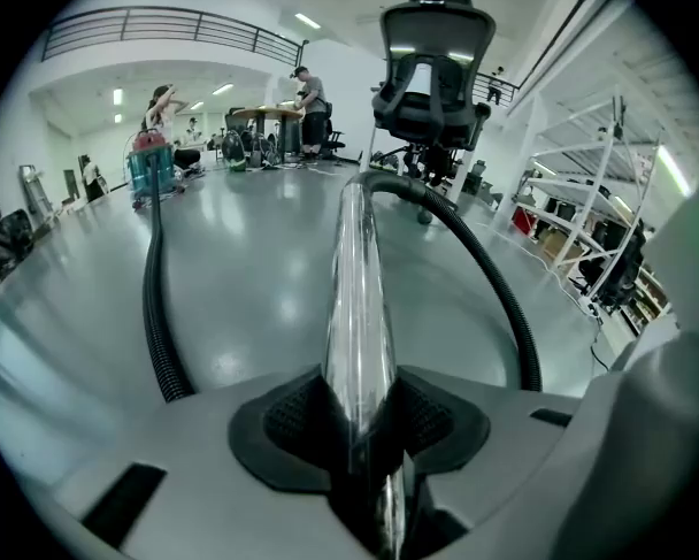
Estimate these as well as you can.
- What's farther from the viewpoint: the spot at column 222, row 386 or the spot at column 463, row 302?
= spot at column 463, row 302
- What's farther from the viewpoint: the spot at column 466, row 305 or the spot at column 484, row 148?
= spot at column 484, row 148
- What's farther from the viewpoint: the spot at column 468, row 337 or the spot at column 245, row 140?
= spot at column 245, row 140
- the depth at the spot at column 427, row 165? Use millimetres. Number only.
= 1978
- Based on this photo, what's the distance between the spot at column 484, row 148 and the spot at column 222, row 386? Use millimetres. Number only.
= 6045
